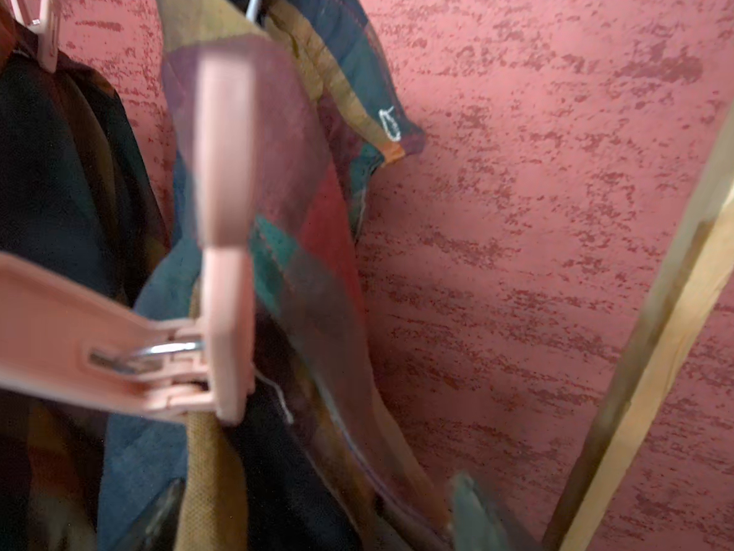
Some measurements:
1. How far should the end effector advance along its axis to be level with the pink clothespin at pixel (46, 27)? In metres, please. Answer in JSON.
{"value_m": 0.271}
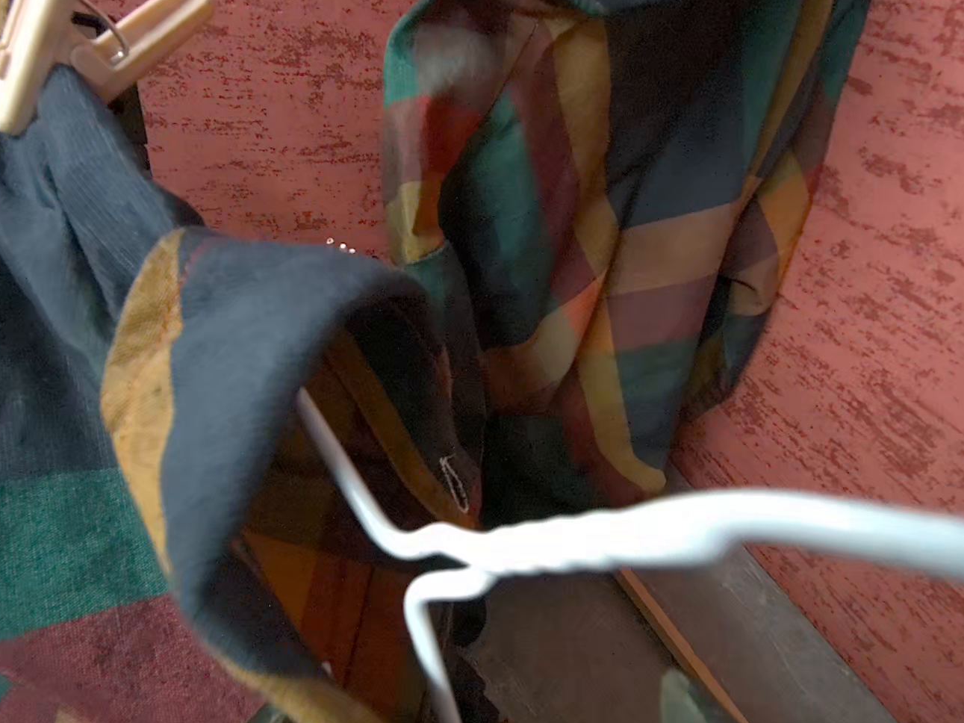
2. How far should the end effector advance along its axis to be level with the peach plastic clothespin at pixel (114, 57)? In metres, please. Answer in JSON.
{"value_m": 0.137}
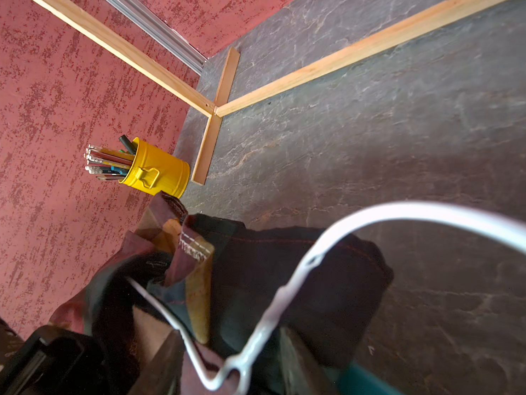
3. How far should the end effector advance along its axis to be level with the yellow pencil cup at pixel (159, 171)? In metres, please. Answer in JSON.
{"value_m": 0.376}
